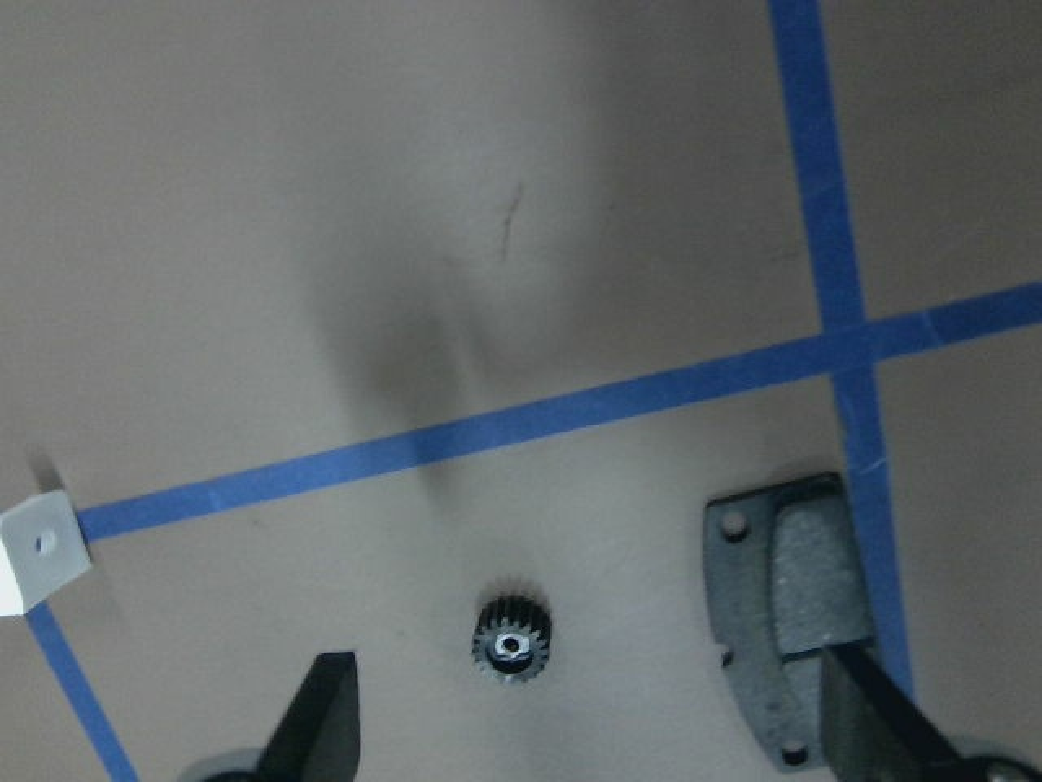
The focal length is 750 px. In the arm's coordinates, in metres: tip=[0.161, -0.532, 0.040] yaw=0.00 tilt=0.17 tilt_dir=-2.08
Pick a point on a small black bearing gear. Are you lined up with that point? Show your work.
Small black bearing gear: at (512, 634)
Spot straight below the gripper: (586, 560)
Offset right in the picture ≈ -0.021 m
Offset up in the picture ≈ -0.019 m
Picture right, in the arm's axes = (cos(yaw), sin(yaw)) = (cos(0.00), sin(0.00)) = (1.000, 0.000)
Picture up, in the arm's axes = (-sin(yaw), cos(yaw)) = (0.000, 1.000)
Move = offset right × picture right + offset up × picture up = -0.021 × (1.000, 0.000) + (-0.019) × (0.000, 1.000) = (-0.021, -0.019) m
New position = tip + move = (0.161, -0.532) + (-0.021, -0.019) = (0.140, -0.551) m
Distance to move = √((-0.021)² + (-0.019)²) = 0.028 m
Lined up (within 0.02 m)? 0.028 ≥ 0.02, so no
